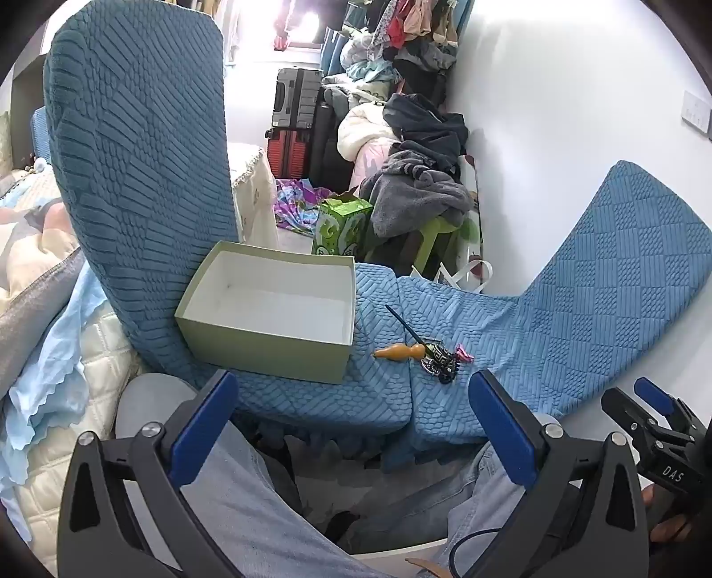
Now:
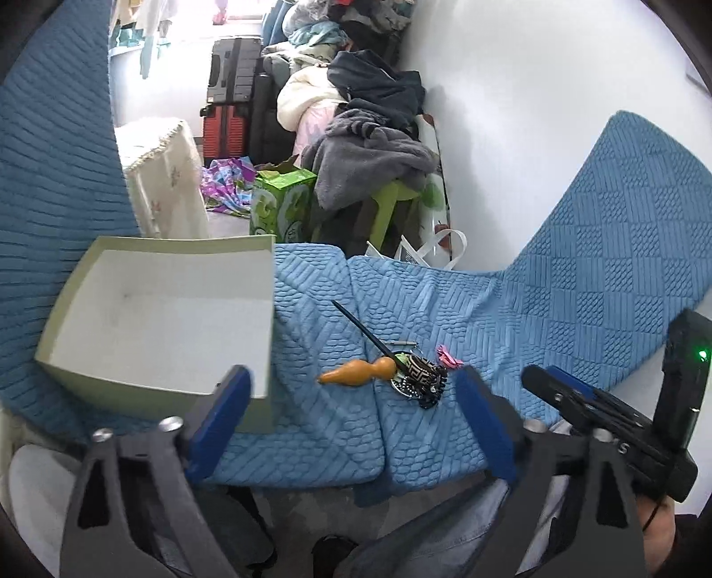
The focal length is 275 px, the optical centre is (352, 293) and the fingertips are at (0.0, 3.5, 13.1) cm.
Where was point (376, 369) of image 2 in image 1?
[412, 351]
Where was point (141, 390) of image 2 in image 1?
[259, 336]
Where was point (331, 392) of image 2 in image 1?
[381, 363]
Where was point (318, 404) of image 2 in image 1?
[371, 370]
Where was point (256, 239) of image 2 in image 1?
[340, 258]
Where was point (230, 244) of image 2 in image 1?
[319, 259]
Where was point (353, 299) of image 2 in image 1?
[399, 305]
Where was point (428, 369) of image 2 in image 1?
[447, 355]
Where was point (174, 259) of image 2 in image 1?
[275, 264]
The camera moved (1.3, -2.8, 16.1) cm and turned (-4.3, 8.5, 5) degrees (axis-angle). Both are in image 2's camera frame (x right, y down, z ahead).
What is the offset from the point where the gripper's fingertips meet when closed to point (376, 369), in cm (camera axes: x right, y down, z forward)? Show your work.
Same point in image 1: (412, 351)
Lens distortion: small
With the camera's turn undone = (412, 351) rotated by (4.3, -8.5, -5) degrees = (374, 325)
Disparity in y = 325 - 369 = -44 px
Pixels from centre = 325 - 293 = 32 px
Depth = (focal length * move down - pixels from centre * move ahead) / disparity = (275 * (-2.8) - 32 * 16.1) / (-44) = (-770 - 515.2) / (-44) = -1285.2 / (-44) = 29.2 cm
Right of the camera ~ 2.6 cm
Down from the camera ~ 8.4 cm
Offset = (right, down, depth) - fingertips = (2.6, 8.4, 29.2) - (0.0, 3.5, 13.1) = (2.6, 4.9, 16.1) cm
Between the fingers? no
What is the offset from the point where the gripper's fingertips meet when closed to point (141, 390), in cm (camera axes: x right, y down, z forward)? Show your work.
Same point in image 1: (259, 336)
Lens distortion: too large to triangulate
Estimated depth ~ 14.6 cm
Right of the camera ~ -15.3 cm
Down from the camera ~ 7.1 cm
Offset = (right, down, depth) - fingertips = (-15.3, 7.1, 14.6) - (0.0, 3.5, 13.1) = (-15.3, 3.6, 1.5) cm
Between the fingers? no
